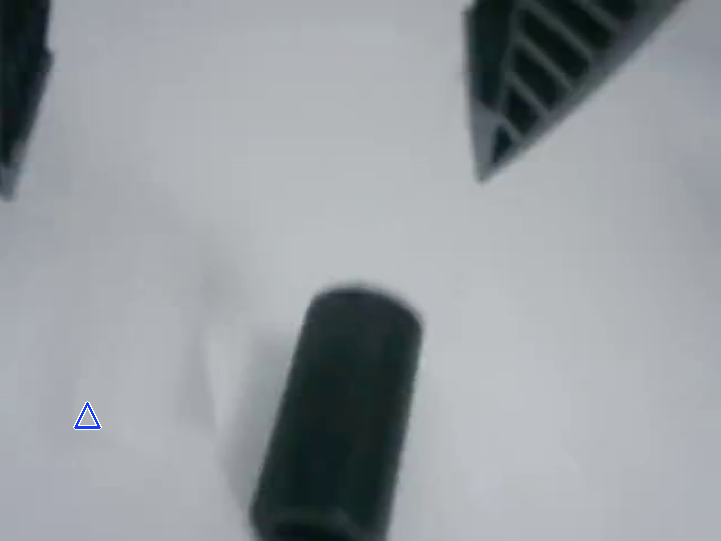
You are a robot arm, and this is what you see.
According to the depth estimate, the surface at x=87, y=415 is 22.9 centimetres from the camera.
